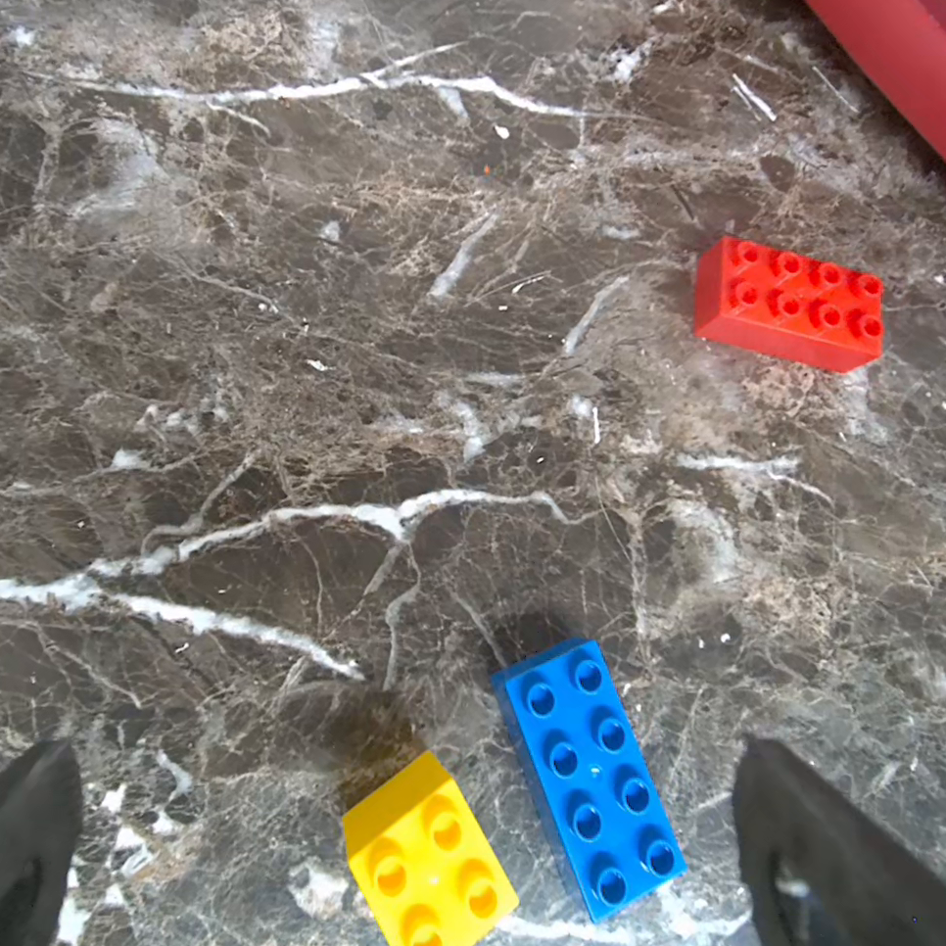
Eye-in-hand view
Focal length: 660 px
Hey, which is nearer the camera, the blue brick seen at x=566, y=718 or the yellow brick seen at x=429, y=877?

the yellow brick

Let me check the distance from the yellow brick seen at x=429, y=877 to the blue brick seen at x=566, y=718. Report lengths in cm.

approx. 6 cm

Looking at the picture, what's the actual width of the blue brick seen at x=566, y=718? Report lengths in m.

approx. 0.03 m

